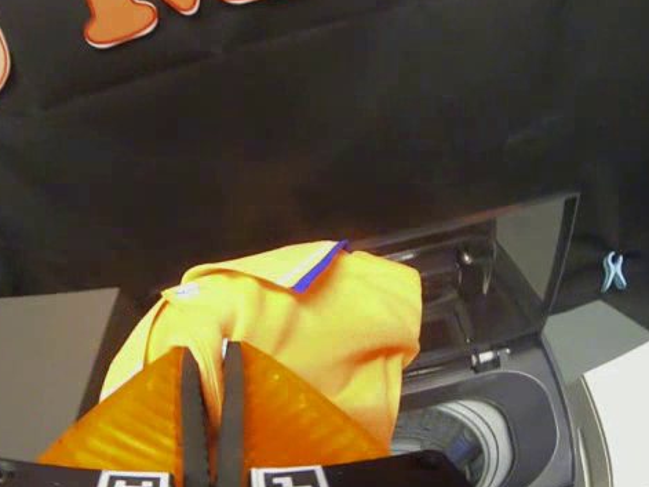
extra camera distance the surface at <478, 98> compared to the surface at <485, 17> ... 0.115 metres
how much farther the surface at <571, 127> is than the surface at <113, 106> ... 0.200 metres
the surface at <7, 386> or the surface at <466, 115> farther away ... the surface at <466, 115>
